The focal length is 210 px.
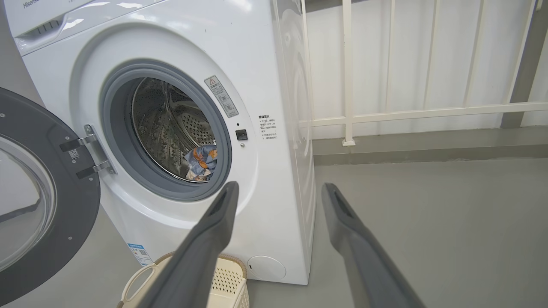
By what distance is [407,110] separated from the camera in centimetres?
105.2

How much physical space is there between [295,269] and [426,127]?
1075 mm

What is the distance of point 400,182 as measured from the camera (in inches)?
36.16

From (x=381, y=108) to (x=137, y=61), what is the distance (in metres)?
1.060

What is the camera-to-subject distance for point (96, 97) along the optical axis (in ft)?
1.444

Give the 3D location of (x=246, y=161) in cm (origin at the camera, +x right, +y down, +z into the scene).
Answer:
(-5.8, 1.6, 43.1)

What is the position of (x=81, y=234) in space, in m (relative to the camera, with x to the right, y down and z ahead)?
(-0.455, 0.190, 0.475)

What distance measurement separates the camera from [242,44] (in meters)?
0.323

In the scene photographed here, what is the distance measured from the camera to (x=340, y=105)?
1085 mm

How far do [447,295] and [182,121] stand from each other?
89.8cm

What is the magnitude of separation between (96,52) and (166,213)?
394mm

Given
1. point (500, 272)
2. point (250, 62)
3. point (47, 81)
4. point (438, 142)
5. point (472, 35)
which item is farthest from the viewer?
point (438, 142)

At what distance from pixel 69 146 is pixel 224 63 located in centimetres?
40.2

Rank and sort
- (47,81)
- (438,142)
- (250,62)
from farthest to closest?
(438,142), (47,81), (250,62)

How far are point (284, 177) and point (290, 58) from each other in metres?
0.230

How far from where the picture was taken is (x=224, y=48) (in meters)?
0.330

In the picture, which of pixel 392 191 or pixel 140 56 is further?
pixel 392 191

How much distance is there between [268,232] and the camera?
0.475 metres

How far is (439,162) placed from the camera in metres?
1.024

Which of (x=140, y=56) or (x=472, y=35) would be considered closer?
(x=140, y=56)

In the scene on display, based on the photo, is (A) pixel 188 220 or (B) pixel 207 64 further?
(A) pixel 188 220

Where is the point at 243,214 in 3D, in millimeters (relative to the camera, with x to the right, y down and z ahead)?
(-69, 135, 470)

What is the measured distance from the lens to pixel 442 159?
3.438ft
